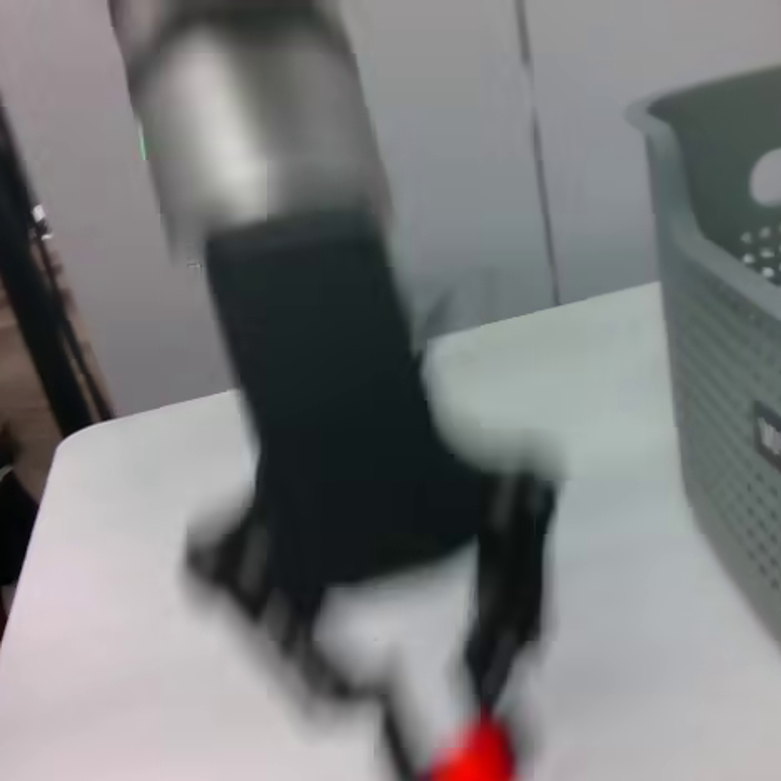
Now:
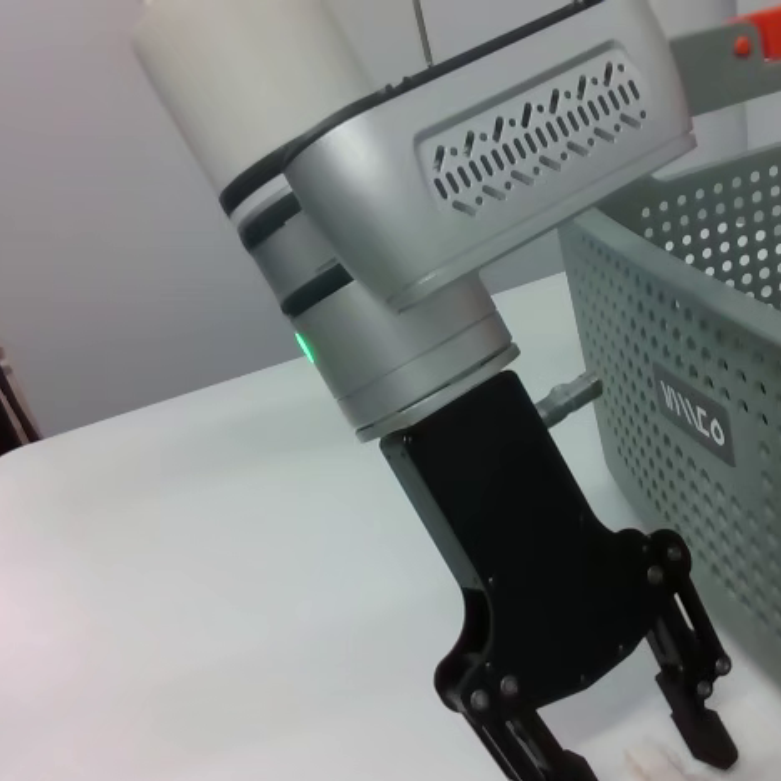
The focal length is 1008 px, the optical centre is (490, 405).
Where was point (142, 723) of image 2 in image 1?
[209, 711]
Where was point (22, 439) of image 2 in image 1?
[95, 406]
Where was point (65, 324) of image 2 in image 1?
[149, 300]
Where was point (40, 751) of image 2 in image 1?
[109, 730]
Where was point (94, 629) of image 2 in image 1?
[165, 611]
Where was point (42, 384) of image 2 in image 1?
[122, 357]
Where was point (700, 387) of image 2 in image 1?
out of view
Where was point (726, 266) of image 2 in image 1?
out of view
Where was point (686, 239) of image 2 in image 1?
out of view
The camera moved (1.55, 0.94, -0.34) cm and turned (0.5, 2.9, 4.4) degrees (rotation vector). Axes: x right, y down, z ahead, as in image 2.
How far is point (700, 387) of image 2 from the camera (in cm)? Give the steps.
Match in image 1: out of view, so can't triangulate
Depth ≈ 33.2 cm
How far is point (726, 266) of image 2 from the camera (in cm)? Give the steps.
Match in image 1: out of view, so can't triangulate
Depth ≈ 52.1 cm
